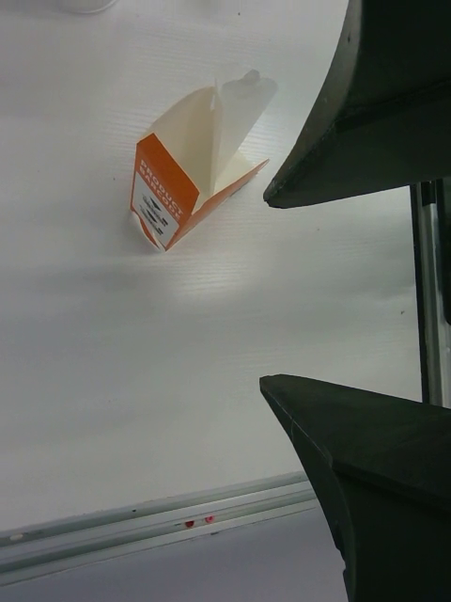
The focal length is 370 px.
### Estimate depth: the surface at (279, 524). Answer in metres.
roughly 0.409m

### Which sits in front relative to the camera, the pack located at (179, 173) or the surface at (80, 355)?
the pack located at (179, 173)

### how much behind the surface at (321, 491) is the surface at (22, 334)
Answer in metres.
roughly 0.219m

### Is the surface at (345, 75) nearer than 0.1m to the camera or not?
yes

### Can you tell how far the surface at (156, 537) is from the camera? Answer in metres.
roughly 0.364m

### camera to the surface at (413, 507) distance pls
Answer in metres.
roughly 0.063m

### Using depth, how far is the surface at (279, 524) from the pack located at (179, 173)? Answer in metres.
roughly 0.392m

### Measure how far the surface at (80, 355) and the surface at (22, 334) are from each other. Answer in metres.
roughly 0.050m

